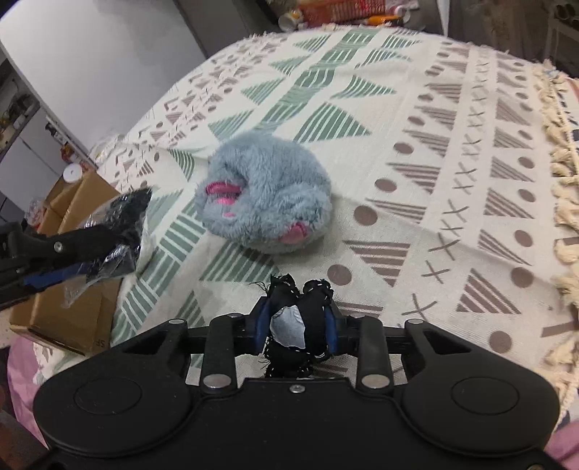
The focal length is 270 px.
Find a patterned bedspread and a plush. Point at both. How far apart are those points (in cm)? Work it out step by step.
Patterned bedspread: pixel (425, 132), depth: about 22.7 cm
Plush: pixel (264, 195), depth: about 15.7 cm
Offset in the image plane: about 16.3 cm
Depth offset = 22.7 - 15.7 = 7.0 cm
Distance = sqrt(offset in the image plane^2 + depth offset^2) = sqrt(16.3^2 + 7.0^2) = 17.7 cm
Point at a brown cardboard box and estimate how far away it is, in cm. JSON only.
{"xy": [79, 328], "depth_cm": 19.0}
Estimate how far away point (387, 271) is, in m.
0.175
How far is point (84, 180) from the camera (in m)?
0.236
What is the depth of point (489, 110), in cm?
21.8
